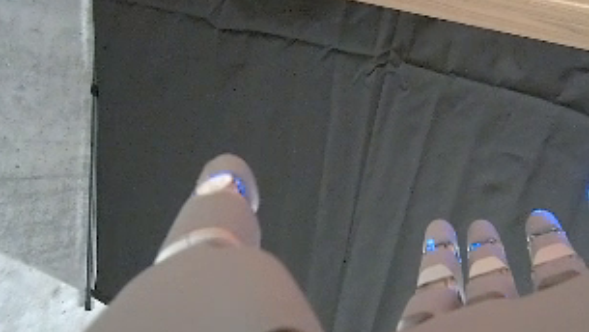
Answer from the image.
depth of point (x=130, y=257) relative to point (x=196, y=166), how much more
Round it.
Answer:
~17cm
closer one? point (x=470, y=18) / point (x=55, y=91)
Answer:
point (x=470, y=18)
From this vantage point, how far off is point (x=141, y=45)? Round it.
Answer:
~111cm
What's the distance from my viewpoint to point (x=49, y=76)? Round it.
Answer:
~116cm
